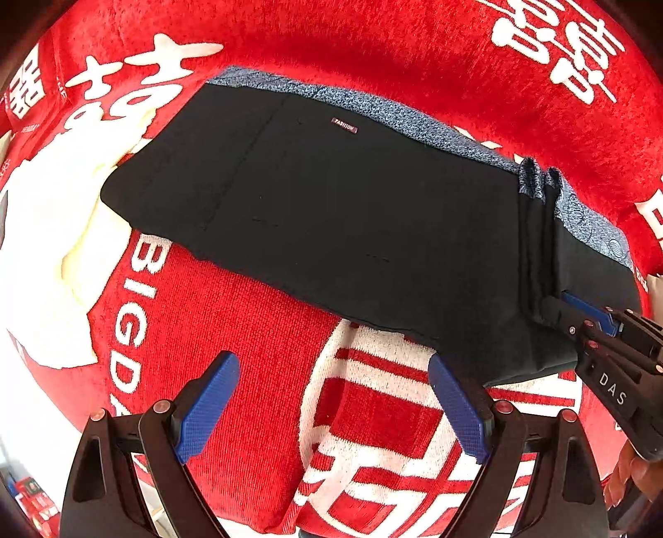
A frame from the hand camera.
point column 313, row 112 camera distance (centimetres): 18
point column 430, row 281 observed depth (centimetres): 16
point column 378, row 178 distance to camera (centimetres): 18
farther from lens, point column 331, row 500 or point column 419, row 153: point column 419, row 153
